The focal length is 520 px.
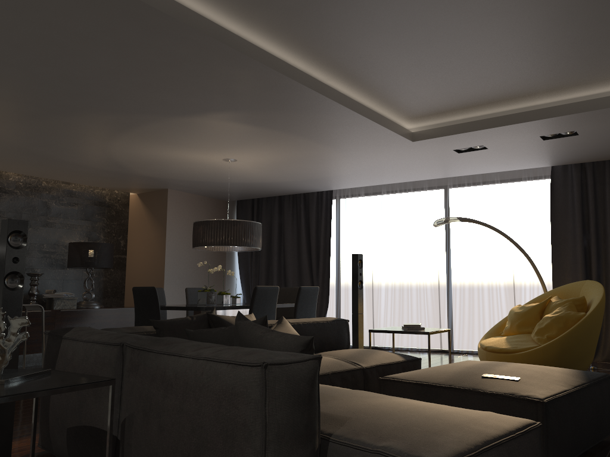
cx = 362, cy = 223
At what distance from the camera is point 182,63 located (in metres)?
3.68

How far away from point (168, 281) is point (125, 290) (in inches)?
38.1

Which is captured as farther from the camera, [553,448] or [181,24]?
[181,24]

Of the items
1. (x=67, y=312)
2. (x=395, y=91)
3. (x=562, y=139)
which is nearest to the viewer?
(x=395, y=91)

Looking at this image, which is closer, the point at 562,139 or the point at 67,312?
the point at 562,139

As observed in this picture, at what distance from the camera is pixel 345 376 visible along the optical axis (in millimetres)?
3465

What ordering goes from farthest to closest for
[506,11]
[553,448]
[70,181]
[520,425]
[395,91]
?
[70,181] > [395,91] > [506,11] > [553,448] > [520,425]

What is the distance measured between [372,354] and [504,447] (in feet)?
7.05

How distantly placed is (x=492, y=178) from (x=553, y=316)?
3189 mm

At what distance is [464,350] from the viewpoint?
24.7ft

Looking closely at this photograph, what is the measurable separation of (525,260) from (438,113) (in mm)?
2931

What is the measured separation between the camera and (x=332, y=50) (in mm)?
3908

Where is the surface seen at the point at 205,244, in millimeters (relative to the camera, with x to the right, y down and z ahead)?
(-1770, 243, 5891)

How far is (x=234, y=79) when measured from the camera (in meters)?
3.96

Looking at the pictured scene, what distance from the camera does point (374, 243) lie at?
8367 mm

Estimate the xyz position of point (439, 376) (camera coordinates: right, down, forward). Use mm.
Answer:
(448, 898, 3070)

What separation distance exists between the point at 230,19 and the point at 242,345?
2.24m

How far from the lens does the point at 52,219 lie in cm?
755

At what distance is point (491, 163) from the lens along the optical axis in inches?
262

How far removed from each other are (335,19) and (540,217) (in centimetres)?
478

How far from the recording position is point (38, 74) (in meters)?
3.84

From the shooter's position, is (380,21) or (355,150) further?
(355,150)

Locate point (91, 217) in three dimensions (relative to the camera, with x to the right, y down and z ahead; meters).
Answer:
(-4.16, -0.09, 8.04)
